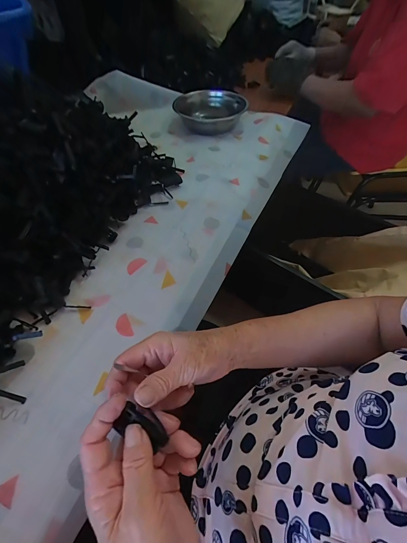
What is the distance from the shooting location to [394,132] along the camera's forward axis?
2.885 ft

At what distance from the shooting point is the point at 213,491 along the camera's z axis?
0.937 feet

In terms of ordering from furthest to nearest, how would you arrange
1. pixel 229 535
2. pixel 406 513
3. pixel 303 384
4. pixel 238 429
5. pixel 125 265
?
1. pixel 125 265
2. pixel 303 384
3. pixel 238 429
4. pixel 229 535
5. pixel 406 513

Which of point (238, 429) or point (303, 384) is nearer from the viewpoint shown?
point (238, 429)

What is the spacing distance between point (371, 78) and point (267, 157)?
31.1 cm

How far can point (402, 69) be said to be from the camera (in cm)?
63.7

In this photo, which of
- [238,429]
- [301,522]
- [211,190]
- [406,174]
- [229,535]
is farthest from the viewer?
[406,174]

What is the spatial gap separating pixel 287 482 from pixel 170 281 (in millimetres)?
295

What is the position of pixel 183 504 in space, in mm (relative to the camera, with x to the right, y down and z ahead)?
(-17, 192, 226)

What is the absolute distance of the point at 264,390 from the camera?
1.252 feet

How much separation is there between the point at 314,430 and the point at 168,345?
0.153 meters

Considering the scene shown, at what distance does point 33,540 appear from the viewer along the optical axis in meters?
0.260

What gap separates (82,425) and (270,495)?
8.56 inches

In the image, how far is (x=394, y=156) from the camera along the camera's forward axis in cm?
100.6

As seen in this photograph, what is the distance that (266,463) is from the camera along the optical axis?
0.258m

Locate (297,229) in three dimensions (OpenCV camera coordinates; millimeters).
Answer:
(392, -176, 1148)

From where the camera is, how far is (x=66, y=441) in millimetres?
310

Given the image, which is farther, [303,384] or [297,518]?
[303,384]

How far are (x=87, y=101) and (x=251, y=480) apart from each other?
24.04 inches

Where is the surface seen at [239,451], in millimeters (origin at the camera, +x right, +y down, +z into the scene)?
(37, 188, 287)

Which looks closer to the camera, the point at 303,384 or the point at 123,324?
the point at 303,384

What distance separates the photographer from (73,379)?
352 millimetres

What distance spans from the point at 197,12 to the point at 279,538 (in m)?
1.671
